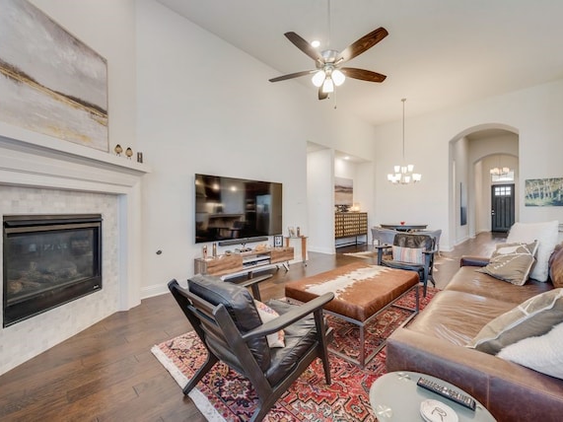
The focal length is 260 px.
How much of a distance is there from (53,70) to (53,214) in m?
1.26

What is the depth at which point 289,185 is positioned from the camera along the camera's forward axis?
5.46m

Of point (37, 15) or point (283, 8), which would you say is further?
point (283, 8)

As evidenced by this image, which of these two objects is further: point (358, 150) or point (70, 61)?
point (358, 150)

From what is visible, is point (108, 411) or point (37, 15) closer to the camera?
point (108, 411)

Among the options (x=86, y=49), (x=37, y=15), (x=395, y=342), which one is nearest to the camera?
(x=395, y=342)

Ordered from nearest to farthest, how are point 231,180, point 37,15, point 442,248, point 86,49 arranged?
point 37,15 → point 86,49 → point 231,180 → point 442,248

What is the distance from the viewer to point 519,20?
362 cm

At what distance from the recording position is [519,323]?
1.03 metres

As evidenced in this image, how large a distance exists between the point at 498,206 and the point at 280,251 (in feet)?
40.9

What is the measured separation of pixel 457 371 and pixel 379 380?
303 millimetres

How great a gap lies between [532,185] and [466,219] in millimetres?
3770

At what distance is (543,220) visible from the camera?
5.53 metres

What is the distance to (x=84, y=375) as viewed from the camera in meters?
1.91

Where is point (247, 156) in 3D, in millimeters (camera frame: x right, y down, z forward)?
(-593, -980, 4686)

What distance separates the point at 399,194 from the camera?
25.7 feet

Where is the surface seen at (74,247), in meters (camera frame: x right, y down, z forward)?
(-2.02, 0.36, 2.62)

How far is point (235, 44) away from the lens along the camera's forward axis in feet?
14.5

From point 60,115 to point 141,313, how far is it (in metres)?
2.11

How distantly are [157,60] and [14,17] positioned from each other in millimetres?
1654

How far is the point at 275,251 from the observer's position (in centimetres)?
457

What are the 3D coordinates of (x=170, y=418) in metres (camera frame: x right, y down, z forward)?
(-0.63, 1.18, 1.51)

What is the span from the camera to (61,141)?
2200mm
